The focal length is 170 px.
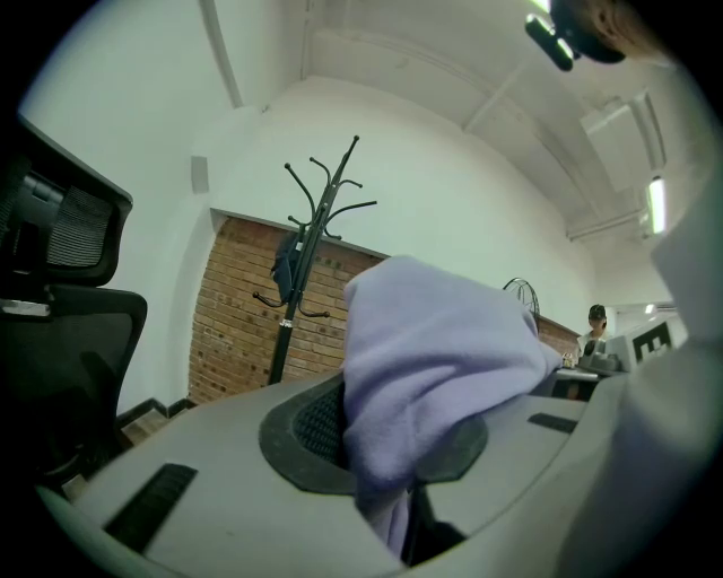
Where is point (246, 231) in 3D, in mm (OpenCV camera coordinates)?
(-760, -362, 953)

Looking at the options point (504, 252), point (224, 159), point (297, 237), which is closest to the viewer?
point (297, 237)

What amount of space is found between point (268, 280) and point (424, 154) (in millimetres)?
1436

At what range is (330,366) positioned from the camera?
3.177ft

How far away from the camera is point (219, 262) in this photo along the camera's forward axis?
0.904 metres

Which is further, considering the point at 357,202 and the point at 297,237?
the point at 357,202

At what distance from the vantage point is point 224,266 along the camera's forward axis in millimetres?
907

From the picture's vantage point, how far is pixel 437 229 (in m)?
1.006

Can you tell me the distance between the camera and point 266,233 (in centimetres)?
97.6

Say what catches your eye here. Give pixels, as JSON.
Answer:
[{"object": "cloth", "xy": [424, 374]}]

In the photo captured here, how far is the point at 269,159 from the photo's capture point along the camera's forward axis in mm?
853

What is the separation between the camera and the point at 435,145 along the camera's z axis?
3.638 feet

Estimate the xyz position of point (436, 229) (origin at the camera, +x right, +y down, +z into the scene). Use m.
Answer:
(0.462, -0.369, 1.005)

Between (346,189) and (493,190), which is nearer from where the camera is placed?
(346,189)

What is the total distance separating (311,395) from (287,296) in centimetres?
52.0

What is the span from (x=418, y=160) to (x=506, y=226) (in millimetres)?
908

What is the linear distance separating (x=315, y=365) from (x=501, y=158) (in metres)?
2.643

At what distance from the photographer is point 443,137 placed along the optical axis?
45.21 inches
